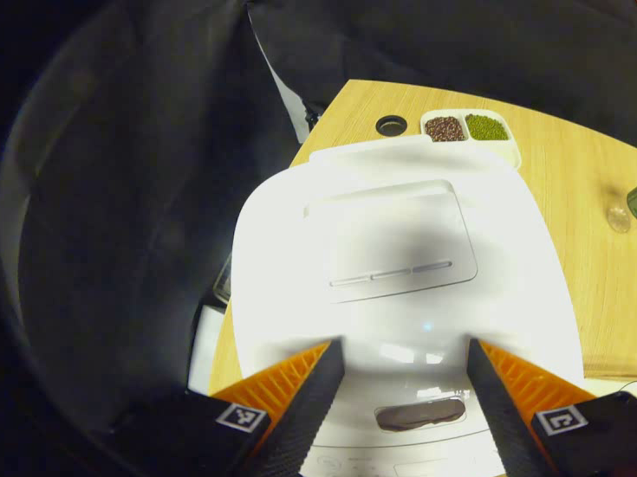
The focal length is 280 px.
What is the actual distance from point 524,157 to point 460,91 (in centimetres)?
29.3

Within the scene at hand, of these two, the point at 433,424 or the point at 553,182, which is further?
the point at 553,182

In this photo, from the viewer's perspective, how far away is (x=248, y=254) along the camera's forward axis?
20.5 centimetres

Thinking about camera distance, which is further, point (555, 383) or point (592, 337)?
point (592, 337)

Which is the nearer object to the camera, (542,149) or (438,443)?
(438,443)

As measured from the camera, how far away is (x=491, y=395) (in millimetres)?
87

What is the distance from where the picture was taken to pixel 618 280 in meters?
0.216

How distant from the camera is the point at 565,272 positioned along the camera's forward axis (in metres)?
0.258

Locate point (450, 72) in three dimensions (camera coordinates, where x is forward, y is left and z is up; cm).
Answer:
(46.2, -25.8, 42.9)

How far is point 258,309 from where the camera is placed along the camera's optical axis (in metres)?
0.184

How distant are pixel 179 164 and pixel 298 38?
49.1cm

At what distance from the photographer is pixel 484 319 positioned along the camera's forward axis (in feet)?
0.443

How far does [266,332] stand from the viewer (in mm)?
175

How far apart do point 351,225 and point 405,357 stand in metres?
0.104

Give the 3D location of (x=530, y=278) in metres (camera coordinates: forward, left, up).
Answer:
(0.135, -0.131, -0.030)

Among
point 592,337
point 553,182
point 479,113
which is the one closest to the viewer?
point 592,337

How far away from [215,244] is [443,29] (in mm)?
937

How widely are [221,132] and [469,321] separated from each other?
2.624ft

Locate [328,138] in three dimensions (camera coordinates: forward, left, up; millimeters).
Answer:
(480, -10, 205)

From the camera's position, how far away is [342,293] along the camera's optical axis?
0.562 feet

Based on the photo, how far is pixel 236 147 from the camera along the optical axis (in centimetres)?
81.3

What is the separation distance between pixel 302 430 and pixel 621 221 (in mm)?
484

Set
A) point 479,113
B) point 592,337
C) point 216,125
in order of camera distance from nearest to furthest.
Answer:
1. point 592,337
2. point 479,113
3. point 216,125
